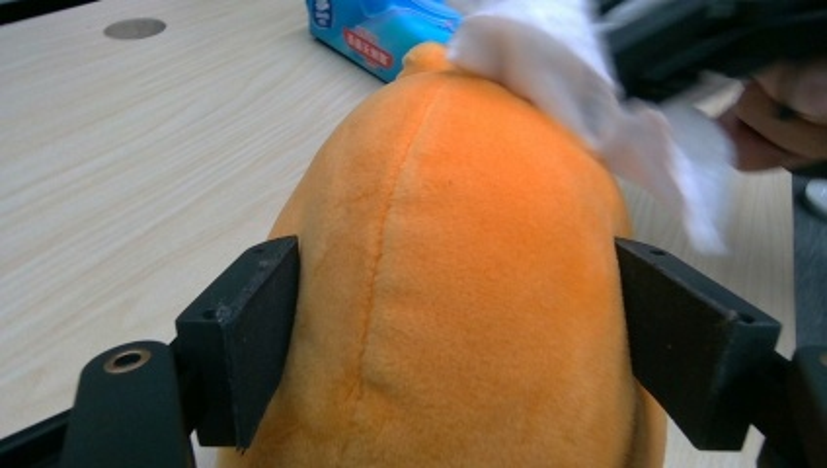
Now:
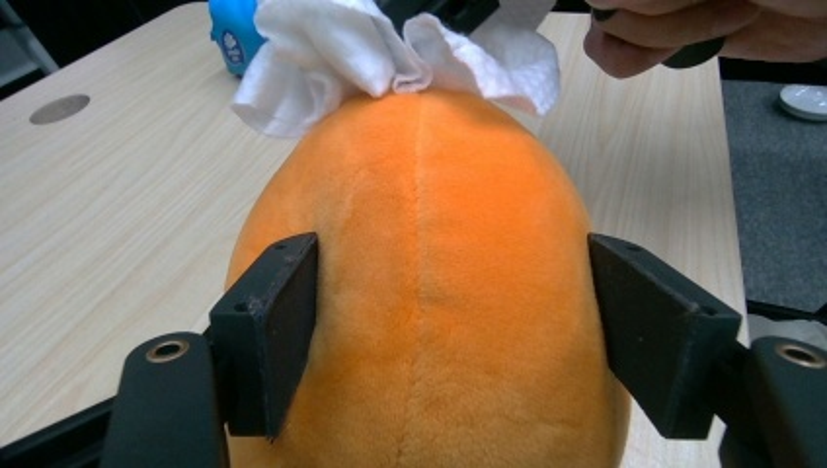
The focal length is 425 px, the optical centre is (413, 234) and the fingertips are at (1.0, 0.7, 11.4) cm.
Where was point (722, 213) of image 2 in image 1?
[781, 291]
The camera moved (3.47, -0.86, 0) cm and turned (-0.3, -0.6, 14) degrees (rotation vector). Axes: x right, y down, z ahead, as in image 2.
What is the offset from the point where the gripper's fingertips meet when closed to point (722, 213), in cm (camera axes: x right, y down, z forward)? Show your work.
In image 1: (781, 291)
Lens distortion: small
Corrected for the turn = (781, 291) rotated by (0.3, 0.6, -14) degrees = (791, 197)
Shift in x = 791 - 722 = 69 px
Pixels from centre = 791 - 413 = 378 px
Depth = (focal length * move right - pixels from centre * move ahead) / shift = (425 * 3.47 - 378 * 0) / 69 = (1474.75 - 0) / 69 = 1474.75 / 69 = 21.4 cm
Right of the camera: about 15.8 cm
Down from the camera: about -1.1 cm
Offset = (right, down, depth) - fingertips = (15.8, -1.1, 21.4) - (1.0, 0.7, 11.4) = (14.8, -1.8, 10.0) cm
Is that point where the fingertips would close? no
